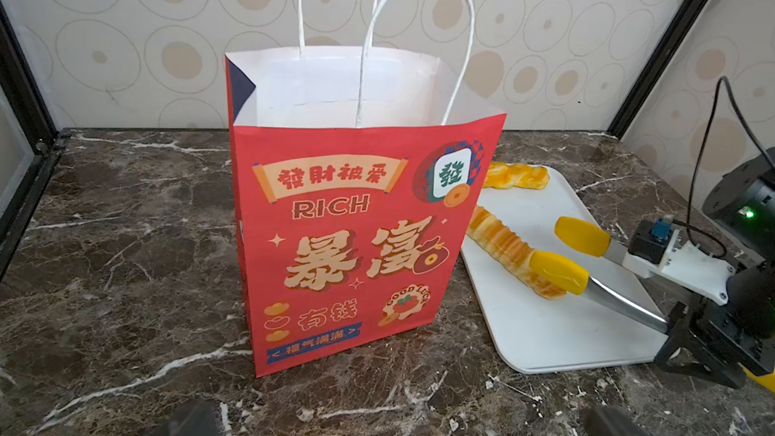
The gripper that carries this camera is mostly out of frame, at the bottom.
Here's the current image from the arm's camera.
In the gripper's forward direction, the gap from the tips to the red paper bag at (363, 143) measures 191 mm.
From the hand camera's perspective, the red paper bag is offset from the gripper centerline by 3 mm up.
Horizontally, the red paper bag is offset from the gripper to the left.
